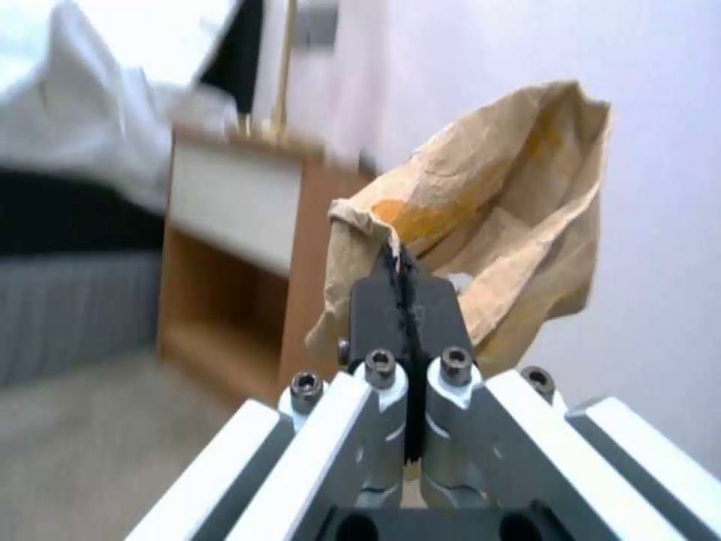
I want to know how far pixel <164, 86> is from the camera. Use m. around 0.874 metres
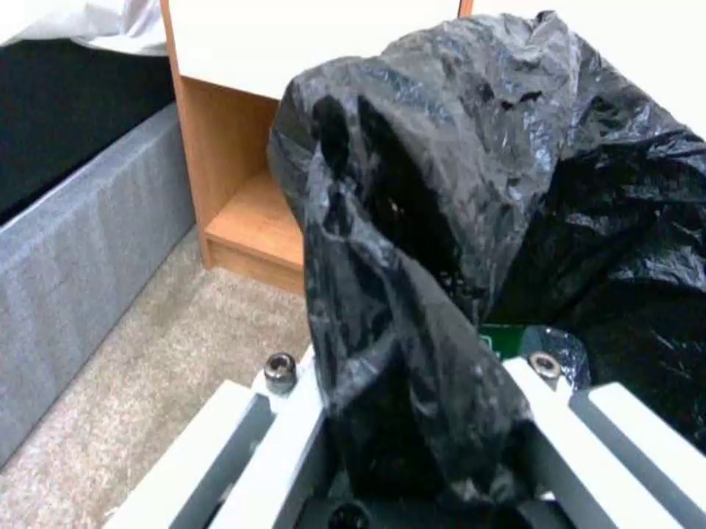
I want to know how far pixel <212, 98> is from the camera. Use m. around 0.575 metres
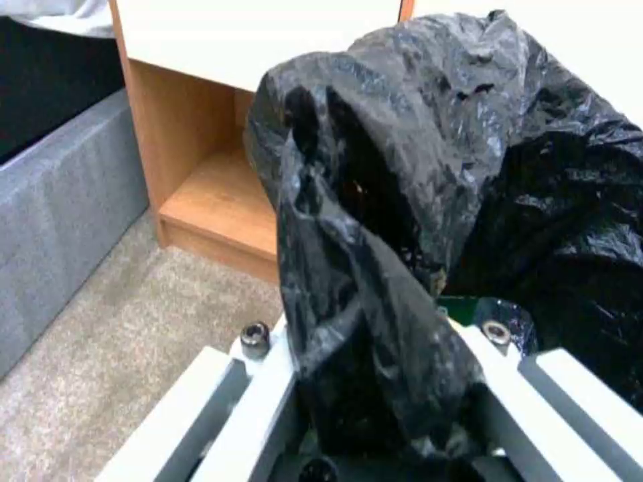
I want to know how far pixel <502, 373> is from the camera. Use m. around 0.085 metres
